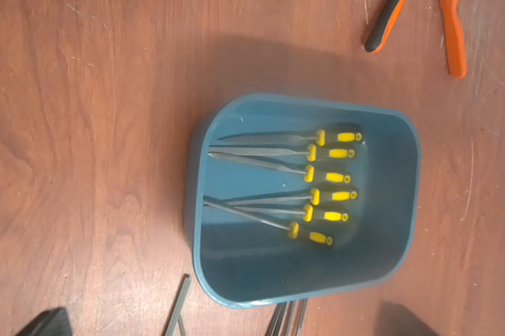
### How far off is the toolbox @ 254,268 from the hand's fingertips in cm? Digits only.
23.5

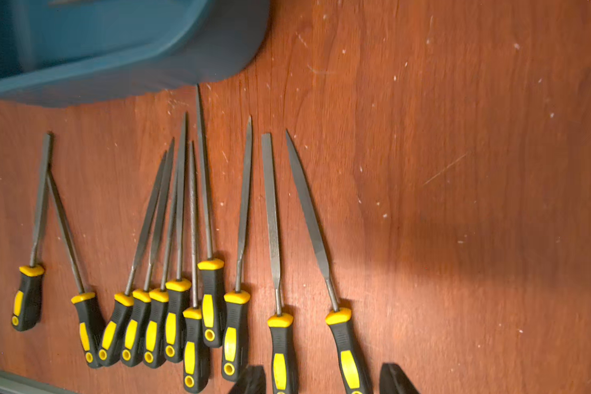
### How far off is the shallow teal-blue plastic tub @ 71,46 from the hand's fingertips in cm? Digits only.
29.3

